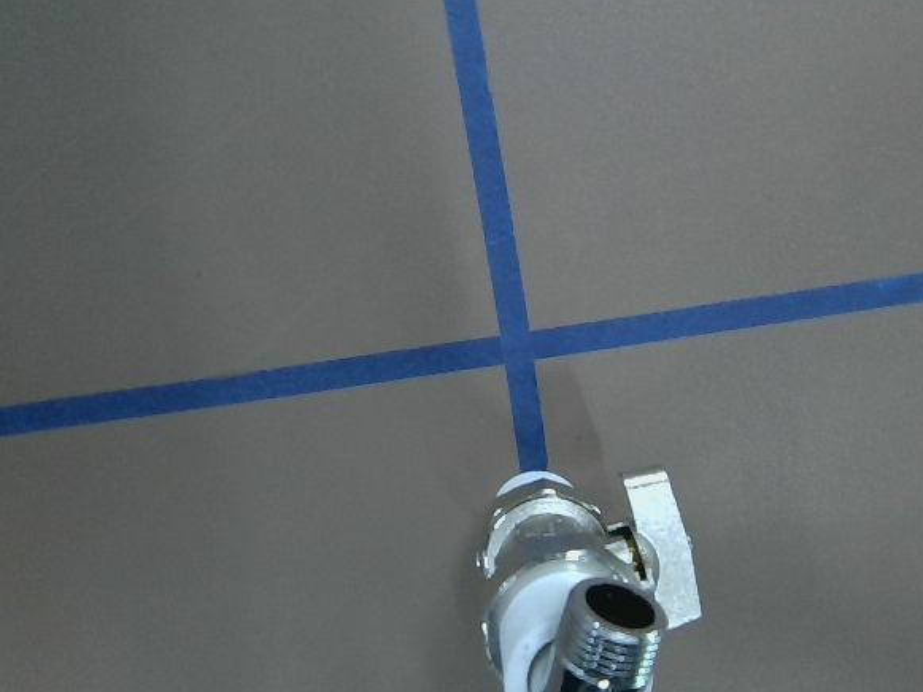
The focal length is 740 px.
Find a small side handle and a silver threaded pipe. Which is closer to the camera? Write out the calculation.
Small side handle: at (668, 538), depth ~ 22.9 cm
Silver threaded pipe: at (612, 634), depth ~ 16.2 cm
Comparison: 16.2 < 22.9
Answer: silver threaded pipe
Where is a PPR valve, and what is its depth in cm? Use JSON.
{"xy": [525, 594], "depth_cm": 18.1}
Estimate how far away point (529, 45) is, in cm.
23.8
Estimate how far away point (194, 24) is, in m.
0.234
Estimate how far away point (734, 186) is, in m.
0.247
